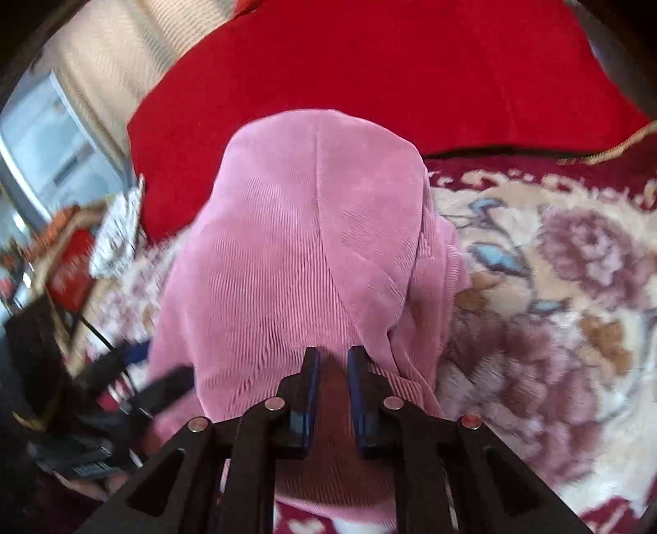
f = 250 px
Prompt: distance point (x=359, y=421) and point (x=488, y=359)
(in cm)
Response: 10

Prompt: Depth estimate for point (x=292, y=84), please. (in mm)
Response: 345

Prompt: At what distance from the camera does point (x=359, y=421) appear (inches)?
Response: 3

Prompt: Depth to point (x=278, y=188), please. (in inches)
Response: 6

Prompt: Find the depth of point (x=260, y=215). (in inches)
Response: 6

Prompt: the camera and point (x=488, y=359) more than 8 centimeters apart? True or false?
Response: True

